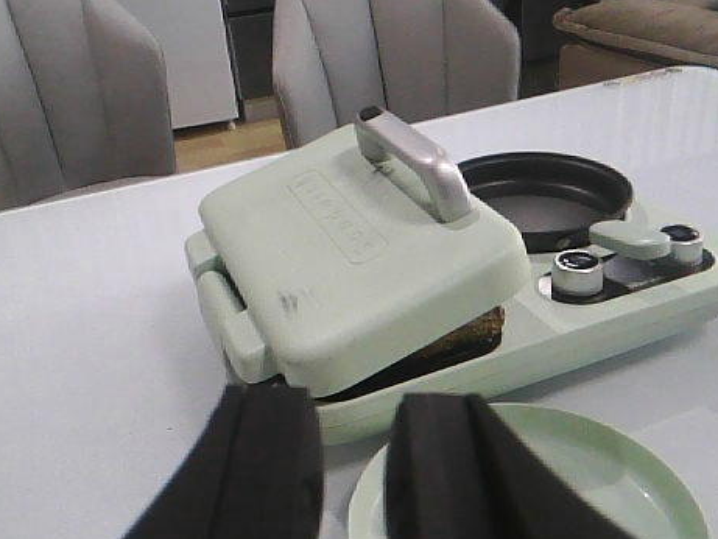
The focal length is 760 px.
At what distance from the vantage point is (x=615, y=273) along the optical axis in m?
0.54

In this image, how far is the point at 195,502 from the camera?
86mm

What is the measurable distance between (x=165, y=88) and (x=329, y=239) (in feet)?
4.30

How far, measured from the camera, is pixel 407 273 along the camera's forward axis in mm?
453

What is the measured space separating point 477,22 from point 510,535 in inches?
57.36

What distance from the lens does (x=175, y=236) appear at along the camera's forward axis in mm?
795

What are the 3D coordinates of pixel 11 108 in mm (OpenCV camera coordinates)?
(-736, -342, 1623)

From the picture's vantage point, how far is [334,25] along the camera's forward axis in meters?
1.44

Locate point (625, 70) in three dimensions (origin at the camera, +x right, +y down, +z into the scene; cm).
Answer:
(62.8, -46.9, 181.2)

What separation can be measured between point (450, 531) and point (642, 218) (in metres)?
0.57

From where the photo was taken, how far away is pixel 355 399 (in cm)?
44.6

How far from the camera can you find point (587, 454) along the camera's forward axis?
18.14 inches

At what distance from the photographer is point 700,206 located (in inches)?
29.65

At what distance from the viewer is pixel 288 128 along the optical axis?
1374 millimetres

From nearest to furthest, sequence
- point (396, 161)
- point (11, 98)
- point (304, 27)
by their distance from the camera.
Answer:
point (396, 161) < point (304, 27) < point (11, 98)

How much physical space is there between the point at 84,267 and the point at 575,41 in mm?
1548

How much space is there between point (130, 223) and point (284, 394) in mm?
763

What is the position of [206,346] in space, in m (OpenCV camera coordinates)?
(-0.122, 0.062, 0.610)

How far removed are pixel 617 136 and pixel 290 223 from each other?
1.838 ft

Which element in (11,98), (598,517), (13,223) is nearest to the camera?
(598,517)

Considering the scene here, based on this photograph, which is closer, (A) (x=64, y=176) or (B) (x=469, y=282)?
(B) (x=469, y=282)

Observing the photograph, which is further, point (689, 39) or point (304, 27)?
point (689, 39)

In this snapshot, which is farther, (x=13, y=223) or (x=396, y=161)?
(x=13, y=223)
